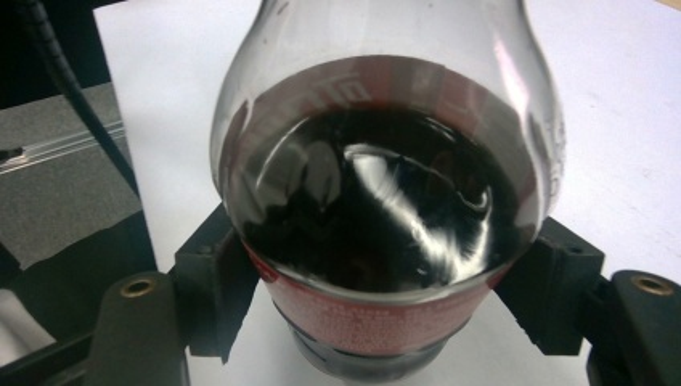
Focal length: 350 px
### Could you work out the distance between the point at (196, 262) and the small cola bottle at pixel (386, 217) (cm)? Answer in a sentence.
The segment joining the point at (196, 262) and the small cola bottle at pixel (386, 217) has a length of 3.8 cm.

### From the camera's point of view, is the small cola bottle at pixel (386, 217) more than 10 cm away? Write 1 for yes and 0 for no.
0

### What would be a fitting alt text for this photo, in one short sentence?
A clear bottle of dark liquid with a red label sits between two black gripper fingers.

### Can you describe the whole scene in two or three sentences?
A clear bottle partly filled with dark liquid stands on a white surface, with a red label wrapped around it. Black gripper fingers are on either side of the bottle. A dark cable and a grey area can be seen at the left.

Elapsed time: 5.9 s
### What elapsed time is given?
The elapsed time given is 5.9 s.

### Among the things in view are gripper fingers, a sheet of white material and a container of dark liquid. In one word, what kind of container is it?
Bottle

